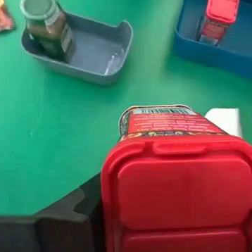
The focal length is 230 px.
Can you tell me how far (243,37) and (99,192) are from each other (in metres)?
0.463

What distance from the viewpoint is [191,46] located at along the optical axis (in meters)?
0.365

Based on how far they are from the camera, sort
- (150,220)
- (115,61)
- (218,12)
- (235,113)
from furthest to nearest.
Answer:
(115,61) > (235,113) > (218,12) > (150,220)

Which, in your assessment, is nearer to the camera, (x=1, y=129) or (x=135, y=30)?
(x=1, y=129)

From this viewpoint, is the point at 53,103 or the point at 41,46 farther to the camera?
the point at 53,103

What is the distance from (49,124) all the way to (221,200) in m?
0.353

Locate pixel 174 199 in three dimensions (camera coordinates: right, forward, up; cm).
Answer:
(1.3, 6.0, -2.0)

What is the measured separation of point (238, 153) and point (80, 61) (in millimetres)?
378

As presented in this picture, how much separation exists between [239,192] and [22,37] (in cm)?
36.7

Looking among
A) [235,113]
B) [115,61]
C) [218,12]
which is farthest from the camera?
[115,61]

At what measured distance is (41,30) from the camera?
12.54 inches

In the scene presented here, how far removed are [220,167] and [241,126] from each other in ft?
1.207

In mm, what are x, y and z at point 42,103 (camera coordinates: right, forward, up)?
(-134, 389, 36)

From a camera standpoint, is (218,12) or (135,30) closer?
(218,12)

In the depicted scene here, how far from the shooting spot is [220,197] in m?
0.059

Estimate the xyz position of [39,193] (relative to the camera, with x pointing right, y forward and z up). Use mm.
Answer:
(-127, 354, -101)

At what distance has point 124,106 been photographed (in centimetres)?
38.8

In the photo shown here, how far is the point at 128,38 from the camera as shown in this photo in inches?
14.33

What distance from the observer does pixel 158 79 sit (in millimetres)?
401

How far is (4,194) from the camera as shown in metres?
0.354

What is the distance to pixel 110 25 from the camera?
0.382 metres

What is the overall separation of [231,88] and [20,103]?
362 mm

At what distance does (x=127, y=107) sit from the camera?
1.271 feet
